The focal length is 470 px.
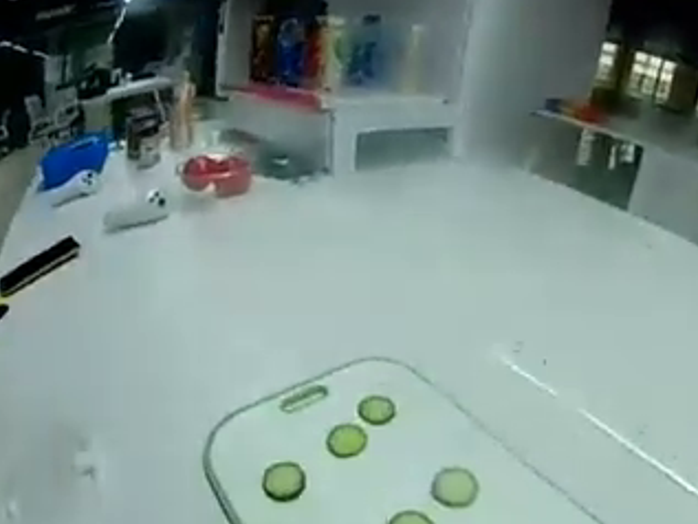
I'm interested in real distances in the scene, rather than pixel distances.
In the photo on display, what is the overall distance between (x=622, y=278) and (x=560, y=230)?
0.17 m

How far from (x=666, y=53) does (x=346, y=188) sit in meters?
3.71

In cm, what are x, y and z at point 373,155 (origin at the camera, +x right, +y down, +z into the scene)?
(4.9, -26.2, 112.9)

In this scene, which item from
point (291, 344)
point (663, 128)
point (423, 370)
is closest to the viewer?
point (423, 370)

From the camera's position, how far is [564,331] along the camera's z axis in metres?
0.46

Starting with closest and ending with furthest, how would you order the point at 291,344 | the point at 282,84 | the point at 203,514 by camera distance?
the point at 203,514
the point at 291,344
the point at 282,84

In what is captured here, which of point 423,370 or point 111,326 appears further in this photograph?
point 111,326

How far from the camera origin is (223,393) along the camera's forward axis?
1.294 feet

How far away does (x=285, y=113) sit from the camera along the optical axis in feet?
3.53

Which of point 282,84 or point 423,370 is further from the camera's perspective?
point 282,84

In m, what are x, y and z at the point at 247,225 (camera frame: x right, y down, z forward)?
(-0.164, -0.061, 0.734)

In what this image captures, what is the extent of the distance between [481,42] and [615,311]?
0.79m

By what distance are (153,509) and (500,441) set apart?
0.28m

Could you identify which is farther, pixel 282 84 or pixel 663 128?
pixel 663 128

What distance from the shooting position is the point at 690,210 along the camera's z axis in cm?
77.3

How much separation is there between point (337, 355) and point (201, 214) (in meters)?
0.47

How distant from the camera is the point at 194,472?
318 millimetres

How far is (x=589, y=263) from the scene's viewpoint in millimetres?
616

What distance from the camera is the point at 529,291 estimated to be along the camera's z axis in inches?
21.19

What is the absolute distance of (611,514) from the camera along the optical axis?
25.2 centimetres

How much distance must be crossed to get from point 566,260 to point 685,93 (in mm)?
3639

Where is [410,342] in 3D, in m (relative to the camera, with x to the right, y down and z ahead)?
(0.061, 0.079, 0.450)

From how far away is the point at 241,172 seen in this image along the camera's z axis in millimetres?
845
